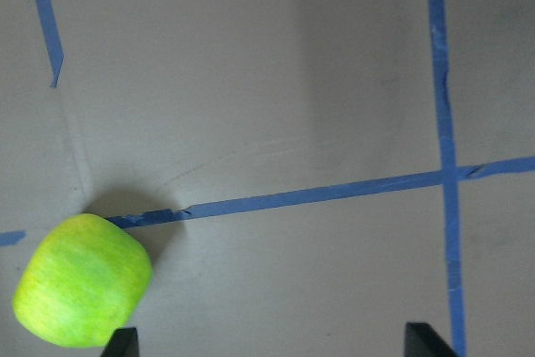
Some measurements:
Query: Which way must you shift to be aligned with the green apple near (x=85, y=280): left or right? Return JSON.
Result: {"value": "left"}
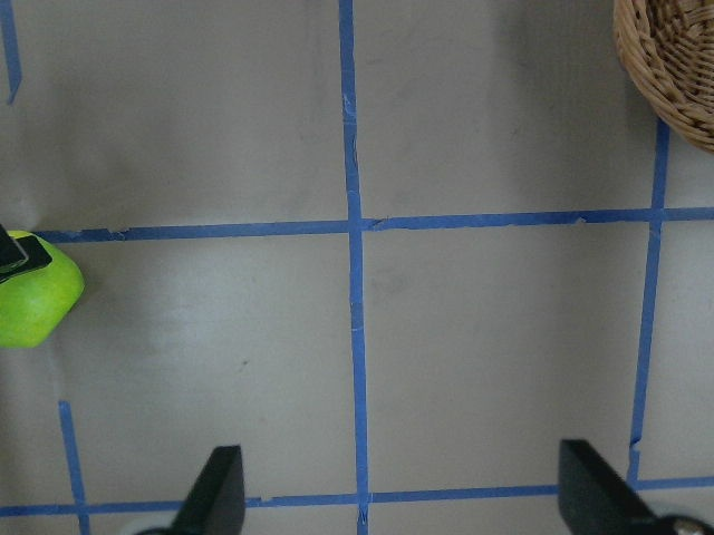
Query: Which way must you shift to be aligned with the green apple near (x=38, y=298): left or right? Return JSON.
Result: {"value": "left"}
